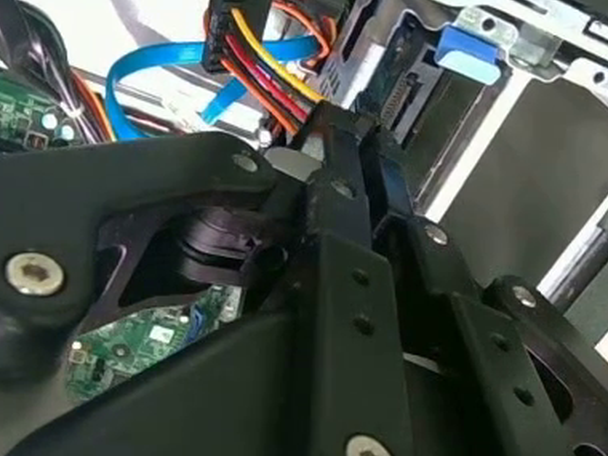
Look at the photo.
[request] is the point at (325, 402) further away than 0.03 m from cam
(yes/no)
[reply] Yes
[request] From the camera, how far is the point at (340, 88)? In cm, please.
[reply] About 19.7 cm
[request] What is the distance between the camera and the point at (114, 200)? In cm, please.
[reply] About 8.9 cm
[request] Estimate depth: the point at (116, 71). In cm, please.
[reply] About 18.9 cm
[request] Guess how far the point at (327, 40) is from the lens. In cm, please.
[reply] About 22.2 cm
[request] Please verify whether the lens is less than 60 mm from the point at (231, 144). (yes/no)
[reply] No
